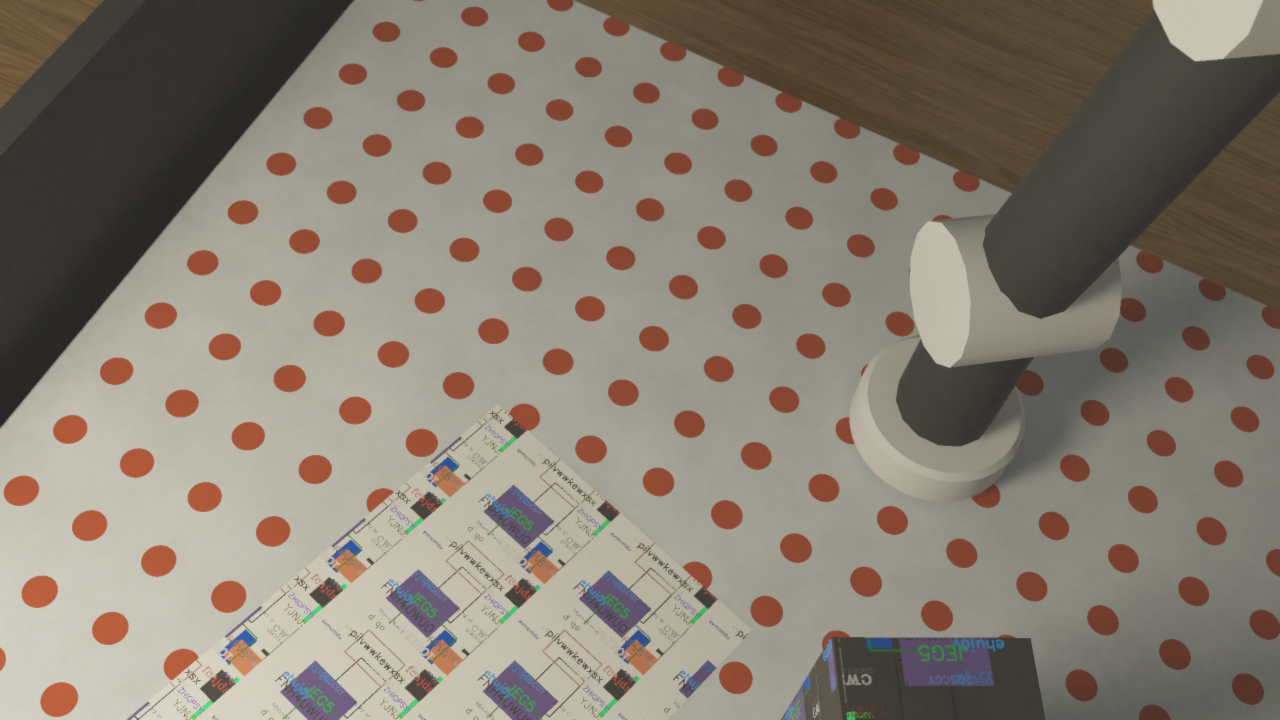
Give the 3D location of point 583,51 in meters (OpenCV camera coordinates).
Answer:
(-0.041, -0.223, 1.142)

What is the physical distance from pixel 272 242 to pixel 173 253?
62mm

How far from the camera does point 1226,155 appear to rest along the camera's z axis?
2.174m

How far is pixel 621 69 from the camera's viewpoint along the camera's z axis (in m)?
1.138

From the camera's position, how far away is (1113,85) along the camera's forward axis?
0.685 metres

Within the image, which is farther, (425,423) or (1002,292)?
(425,423)

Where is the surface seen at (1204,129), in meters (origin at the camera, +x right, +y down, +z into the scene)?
(0.235, -0.096, 0.659)

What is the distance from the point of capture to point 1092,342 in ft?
2.828

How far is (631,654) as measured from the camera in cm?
90.8

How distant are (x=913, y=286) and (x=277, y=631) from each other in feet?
1.338

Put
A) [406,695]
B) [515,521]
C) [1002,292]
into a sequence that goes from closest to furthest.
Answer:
[1002,292], [406,695], [515,521]

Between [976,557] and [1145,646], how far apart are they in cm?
11.2

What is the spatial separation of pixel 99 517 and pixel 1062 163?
56.8cm

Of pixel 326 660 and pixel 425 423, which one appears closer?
pixel 326 660

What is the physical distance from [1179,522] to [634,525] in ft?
1.139

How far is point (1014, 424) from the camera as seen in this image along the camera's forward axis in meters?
0.980

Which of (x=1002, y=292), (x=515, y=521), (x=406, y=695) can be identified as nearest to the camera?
(x=1002, y=292)

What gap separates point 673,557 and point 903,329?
0.233 m

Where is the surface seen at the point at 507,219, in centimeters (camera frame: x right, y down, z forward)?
(-8.9, -9.4, 105.7)

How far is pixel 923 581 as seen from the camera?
0.955 m

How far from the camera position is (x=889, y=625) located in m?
0.937

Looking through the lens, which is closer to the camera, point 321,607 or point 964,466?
point 321,607

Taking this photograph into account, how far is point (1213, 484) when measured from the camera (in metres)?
1.016
